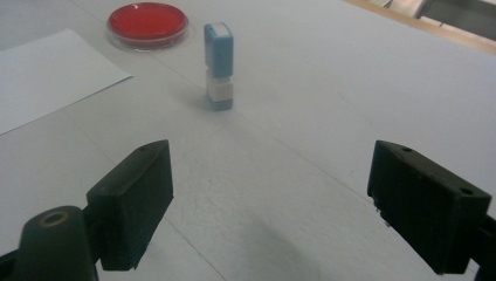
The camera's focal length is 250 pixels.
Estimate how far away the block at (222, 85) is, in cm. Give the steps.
Real size ≈ 1.9 cm
Edges: (207, 85), (232, 85)
Size in the image = 232 - 207 = 25 px
Depth = focal length · real size / size in the image = 250 · 1.9 / 25 = 19.0 cm
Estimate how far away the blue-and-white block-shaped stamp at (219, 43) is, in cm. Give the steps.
Real size ≈ 3.5 cm
Edges: (218, 22), (221, 77)
Size in the image = √((221 - 218)² + (77 - 22)²) = 55 px
Depth = focal length · real size / size in the image = 250 · 3.5 / 55 = 15.9 cm
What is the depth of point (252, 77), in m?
0.232
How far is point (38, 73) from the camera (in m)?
0.212
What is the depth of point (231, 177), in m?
0.163
